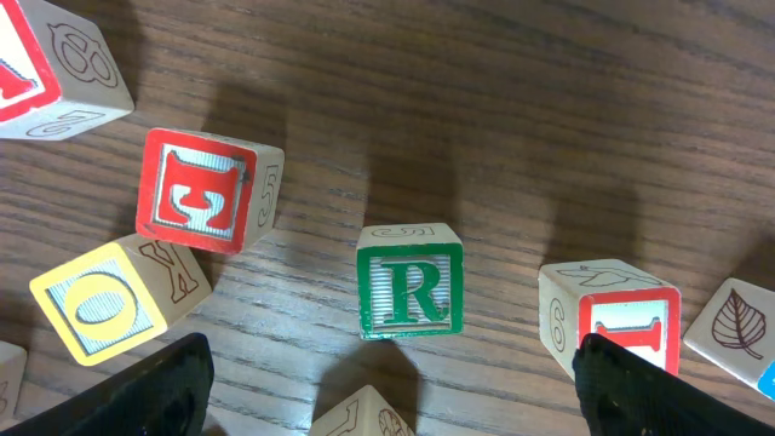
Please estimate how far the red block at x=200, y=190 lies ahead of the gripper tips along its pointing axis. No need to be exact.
Estimated 3cm.
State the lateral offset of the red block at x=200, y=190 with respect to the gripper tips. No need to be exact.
Just about 5cm left.
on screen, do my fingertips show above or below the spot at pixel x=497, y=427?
In the frame, the fingertips are above the spot at pixel x=497, y=427.
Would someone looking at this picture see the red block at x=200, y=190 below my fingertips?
No.
